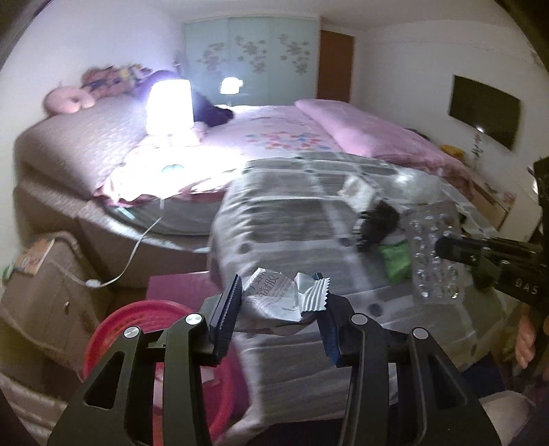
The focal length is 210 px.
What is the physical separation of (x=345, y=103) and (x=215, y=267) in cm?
222.4

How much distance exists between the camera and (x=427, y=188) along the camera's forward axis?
0.312 metres

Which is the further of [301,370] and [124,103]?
[124,103]

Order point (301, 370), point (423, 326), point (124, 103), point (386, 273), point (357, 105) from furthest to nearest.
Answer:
point (357, 105)
point (124, 103)
point (386, 273)
point (423, 326)
point (301, 370)

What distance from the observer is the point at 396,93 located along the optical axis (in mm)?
2305

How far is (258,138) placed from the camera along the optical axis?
1.049 metres

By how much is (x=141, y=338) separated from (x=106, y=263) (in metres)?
0.890

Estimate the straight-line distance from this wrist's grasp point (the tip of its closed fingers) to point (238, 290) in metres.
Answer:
0.031

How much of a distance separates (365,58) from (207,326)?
4475mm

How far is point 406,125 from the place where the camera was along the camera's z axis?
90.65 inches

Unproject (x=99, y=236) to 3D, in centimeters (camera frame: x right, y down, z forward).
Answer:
(-65.0, 3.0, 59.0)

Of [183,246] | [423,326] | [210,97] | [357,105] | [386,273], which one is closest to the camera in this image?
[423,326]

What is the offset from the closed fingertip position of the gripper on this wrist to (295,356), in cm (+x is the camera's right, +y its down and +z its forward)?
(1.7, 7.0, 2.1)

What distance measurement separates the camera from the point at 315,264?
230mm

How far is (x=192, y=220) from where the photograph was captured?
700mm

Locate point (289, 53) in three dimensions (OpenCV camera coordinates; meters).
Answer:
(0.246, -2.864, 2.593)

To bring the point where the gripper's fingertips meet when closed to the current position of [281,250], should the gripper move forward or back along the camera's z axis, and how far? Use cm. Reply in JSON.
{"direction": "forward", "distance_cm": 11.2}

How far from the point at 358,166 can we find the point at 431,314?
36.8 centimetres

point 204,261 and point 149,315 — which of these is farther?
point 204,261

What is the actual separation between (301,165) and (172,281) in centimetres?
41.1

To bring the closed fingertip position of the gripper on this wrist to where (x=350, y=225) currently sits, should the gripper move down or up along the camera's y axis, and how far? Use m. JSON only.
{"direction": "up", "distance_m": 0.038}

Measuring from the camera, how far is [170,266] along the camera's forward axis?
28.21 inches

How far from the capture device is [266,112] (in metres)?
1.729

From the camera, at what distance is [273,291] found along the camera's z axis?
107mm

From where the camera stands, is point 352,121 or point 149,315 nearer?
point 149,315

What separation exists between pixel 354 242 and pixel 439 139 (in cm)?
261.4

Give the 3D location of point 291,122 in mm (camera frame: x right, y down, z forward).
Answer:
(118, -740, 1359)
